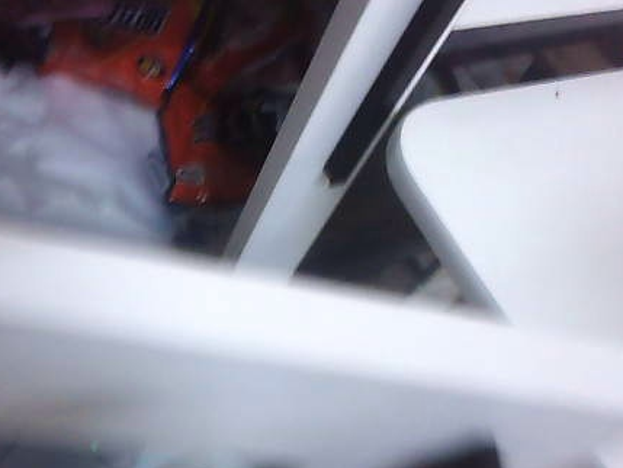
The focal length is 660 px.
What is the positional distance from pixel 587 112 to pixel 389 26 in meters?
0.178

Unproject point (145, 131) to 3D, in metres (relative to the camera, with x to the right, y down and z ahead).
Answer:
(-0.160, -0.099, 0.629)

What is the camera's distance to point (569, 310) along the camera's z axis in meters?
0.320

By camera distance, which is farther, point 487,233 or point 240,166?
point 240,166

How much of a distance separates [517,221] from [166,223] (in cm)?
35.2

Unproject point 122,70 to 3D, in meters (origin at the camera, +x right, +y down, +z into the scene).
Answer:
(-0.173, -0.150, 0.598)

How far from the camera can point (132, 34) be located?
59.1cm

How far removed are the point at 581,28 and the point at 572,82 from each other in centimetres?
3.6

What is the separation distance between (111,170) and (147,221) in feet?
0.189

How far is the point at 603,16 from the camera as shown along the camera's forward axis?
1.362ft

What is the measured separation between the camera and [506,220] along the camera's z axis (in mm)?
340

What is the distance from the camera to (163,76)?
1.911 feet

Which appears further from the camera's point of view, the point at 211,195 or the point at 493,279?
the point at 211,195

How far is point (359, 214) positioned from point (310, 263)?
0.224 feet

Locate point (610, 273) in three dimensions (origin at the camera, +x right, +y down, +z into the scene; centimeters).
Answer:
(15.1, 2.0, 34.4)

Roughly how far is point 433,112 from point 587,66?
162 mm

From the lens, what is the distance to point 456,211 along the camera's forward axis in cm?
33.2

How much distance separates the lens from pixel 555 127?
1.320ft

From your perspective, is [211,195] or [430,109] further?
[211,195]

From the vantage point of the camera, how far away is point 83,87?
63.1cm

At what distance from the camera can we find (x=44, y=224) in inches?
22.21
